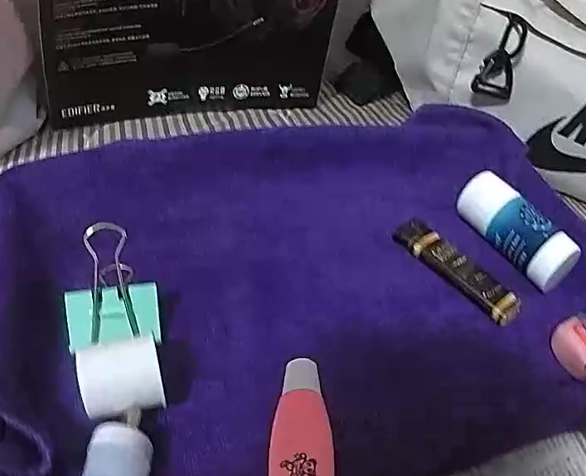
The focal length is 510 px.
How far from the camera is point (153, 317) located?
213 mm

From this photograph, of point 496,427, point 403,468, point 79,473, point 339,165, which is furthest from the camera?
point 339,165

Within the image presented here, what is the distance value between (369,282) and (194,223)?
0.100 meters

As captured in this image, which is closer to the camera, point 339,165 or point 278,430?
point 278,430

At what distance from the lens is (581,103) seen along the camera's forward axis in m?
0.332

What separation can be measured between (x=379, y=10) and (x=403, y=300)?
28.0 cm

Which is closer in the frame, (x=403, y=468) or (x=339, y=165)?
(x=403, y=468)

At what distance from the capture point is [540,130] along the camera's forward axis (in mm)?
349

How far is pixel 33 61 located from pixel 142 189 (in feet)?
0.516

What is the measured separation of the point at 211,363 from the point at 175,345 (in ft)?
0.061

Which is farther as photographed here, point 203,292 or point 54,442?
point 203,292

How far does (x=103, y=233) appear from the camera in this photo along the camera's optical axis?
0.263 m

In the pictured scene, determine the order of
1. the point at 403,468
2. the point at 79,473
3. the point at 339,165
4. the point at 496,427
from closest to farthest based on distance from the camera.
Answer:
the point at 79,473 → the point at 403,468 → the point at 496,427 → the point at 339,165

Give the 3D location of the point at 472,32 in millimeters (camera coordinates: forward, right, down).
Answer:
(335, 125, -157)

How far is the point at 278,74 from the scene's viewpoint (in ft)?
1.270

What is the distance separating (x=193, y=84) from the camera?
1.214 feet

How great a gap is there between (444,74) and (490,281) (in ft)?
0.579

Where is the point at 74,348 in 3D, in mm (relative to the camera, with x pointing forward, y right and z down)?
(203, -95, 43)

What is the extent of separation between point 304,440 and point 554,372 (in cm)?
17.9

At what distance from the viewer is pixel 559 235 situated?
10.51 inches

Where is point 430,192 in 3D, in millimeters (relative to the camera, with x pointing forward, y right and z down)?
(332, 90, -33)

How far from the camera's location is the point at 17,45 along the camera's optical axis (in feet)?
0.963

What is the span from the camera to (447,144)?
0.341 metres
